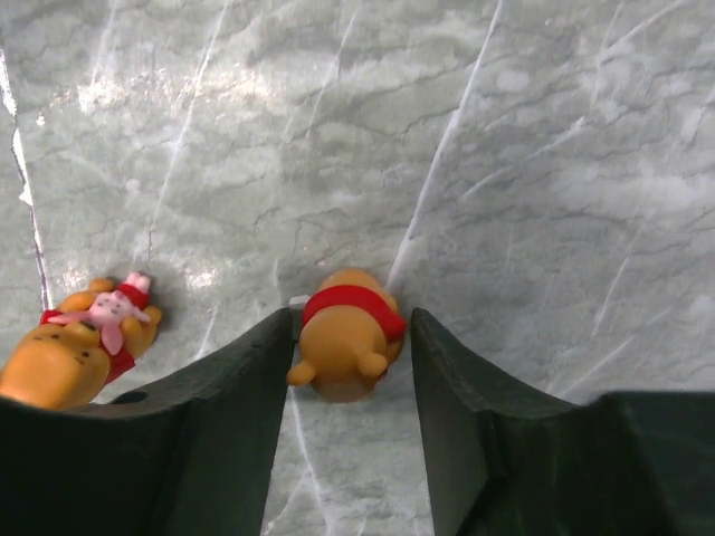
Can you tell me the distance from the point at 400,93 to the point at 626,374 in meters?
0.131

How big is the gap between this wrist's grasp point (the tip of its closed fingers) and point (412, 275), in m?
0.026

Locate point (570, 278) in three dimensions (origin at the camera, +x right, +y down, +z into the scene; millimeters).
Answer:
(71, 5, 153)

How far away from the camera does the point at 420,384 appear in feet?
0.390

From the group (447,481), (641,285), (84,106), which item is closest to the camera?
(447,481)

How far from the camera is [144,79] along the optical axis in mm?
131

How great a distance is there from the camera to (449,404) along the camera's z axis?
0.080m

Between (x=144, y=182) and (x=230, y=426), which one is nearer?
(x=230, y=426)

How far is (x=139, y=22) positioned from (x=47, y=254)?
79mm

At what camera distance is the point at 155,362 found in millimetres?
154

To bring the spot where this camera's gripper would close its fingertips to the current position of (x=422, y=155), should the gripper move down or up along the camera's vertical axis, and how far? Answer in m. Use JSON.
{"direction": "up", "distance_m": 0.053}

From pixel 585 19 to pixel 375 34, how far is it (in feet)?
0.210

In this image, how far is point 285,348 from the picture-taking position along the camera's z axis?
0.137 m

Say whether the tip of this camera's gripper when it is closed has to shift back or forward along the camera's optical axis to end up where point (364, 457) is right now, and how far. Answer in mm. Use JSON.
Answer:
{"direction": "forward", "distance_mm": 19}

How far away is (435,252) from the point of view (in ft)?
0.486

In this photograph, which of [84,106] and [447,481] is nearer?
[447,481]

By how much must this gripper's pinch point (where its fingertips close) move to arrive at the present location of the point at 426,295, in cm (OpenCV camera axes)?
(2.6, -0.8, 0.3)

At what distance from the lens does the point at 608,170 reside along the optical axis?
14.4 centimetres

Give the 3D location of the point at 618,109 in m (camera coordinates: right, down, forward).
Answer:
(0.081, -0.050, 0.139)

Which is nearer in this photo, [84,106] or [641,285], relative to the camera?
[84,106]

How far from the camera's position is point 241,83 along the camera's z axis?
132 mm

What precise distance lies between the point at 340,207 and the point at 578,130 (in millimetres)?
80

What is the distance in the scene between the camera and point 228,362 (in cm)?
9.5

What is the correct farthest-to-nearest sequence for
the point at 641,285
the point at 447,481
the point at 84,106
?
the point at 641,285 → the point at 84,106 → the point at 447,481

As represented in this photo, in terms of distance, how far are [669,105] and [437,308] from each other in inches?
3.91

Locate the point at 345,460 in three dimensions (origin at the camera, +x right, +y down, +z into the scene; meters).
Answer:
(-0.008, 0.075, 0.168)

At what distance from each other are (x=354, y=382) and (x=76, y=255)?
102 millimetres
